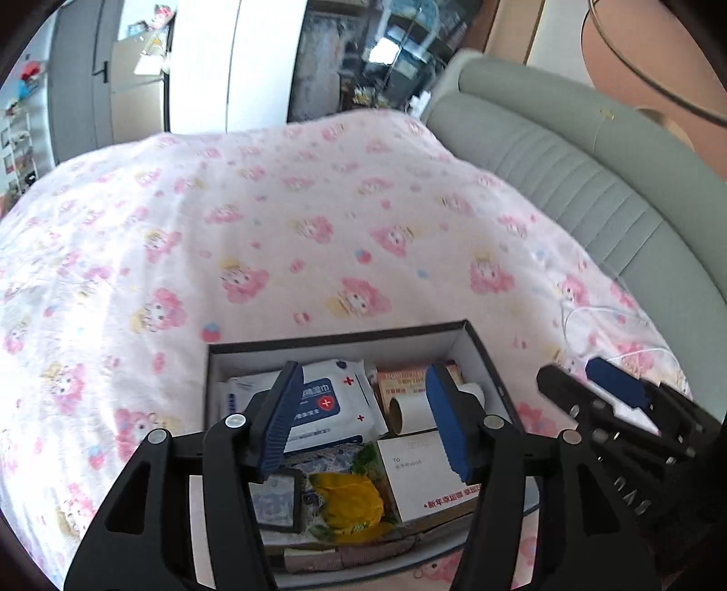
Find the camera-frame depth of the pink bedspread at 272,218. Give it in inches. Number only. 21.9
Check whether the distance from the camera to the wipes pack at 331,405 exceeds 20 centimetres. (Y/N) Y
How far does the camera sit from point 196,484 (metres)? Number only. 0.215
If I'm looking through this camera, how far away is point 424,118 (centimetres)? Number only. 104.1
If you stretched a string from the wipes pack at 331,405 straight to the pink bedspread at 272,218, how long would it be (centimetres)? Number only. 43.3
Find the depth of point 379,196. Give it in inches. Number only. 24.3
